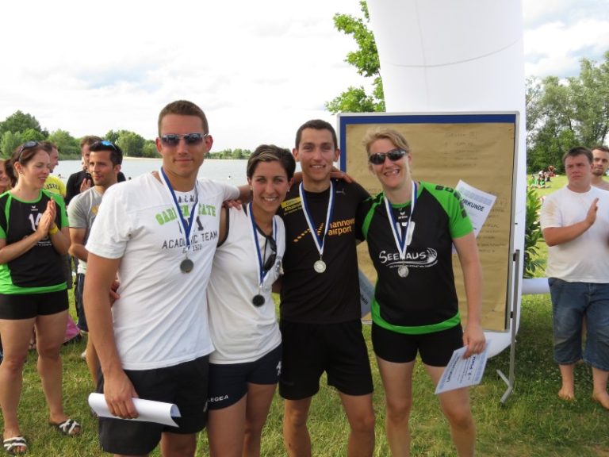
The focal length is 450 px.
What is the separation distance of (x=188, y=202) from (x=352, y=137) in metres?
2.38

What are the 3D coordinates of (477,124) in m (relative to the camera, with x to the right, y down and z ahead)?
(1.46, -0.88, 3.82)

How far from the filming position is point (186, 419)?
1982mm

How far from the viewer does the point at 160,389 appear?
184 cm

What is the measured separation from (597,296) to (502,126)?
1.65 meters

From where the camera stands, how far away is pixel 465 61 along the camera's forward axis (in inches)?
164

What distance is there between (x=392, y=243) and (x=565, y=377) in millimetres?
2753

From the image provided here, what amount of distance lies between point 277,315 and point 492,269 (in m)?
2.92

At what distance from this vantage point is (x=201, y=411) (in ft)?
6.60

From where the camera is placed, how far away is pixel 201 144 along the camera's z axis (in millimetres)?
1904

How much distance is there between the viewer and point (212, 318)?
2061mm

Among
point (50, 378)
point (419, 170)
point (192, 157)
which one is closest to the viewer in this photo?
point (192, 157)

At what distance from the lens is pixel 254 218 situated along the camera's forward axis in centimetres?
219

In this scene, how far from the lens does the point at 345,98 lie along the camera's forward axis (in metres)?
15.0

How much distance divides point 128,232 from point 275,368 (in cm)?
98

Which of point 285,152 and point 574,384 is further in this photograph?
point 574,384

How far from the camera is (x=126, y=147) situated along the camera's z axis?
1530cm

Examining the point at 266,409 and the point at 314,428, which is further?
the point at 314,428

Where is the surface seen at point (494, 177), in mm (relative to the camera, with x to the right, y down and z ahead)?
(1635, -440, 3891)

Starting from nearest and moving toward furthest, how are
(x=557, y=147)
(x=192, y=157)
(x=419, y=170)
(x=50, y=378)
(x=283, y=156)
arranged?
(x=192, y=157) < (x=283, y=156) < (x=50, y=378) < (x=419, y=170) < (x=557, y=147)

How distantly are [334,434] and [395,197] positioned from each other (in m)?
1.92

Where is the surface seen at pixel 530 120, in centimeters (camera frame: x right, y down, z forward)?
(2547, -1218, 5084)

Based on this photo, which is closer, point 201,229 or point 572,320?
point 201,229
